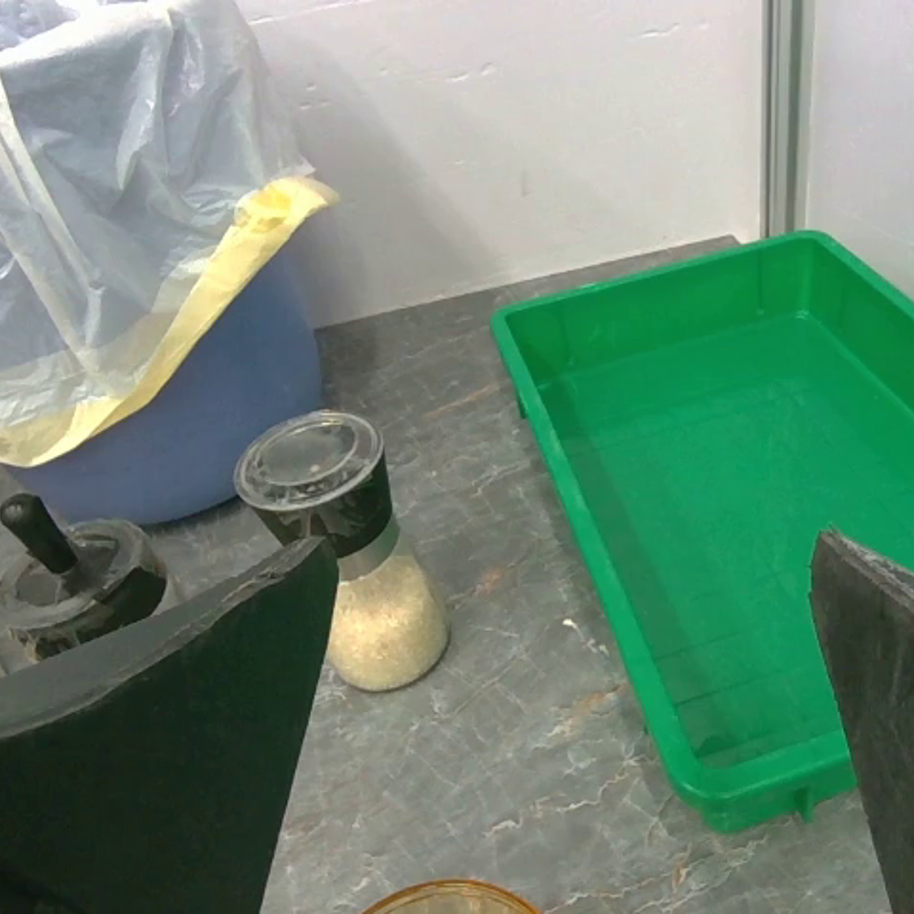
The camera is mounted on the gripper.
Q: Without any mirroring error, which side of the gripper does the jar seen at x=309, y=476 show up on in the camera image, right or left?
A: left
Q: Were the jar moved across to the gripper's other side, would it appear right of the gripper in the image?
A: yes
